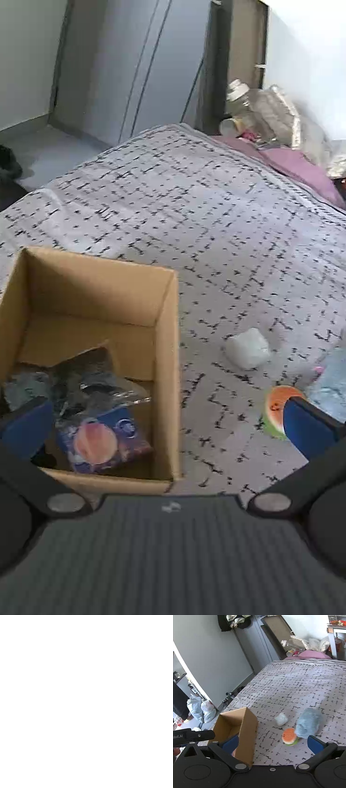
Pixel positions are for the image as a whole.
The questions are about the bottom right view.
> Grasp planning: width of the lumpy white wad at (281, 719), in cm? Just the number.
4.3
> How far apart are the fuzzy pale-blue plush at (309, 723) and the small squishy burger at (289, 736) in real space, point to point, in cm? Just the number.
7.2
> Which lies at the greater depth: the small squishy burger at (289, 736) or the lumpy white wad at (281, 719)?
lumpy white wad
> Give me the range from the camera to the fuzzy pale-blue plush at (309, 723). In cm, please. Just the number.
26.6
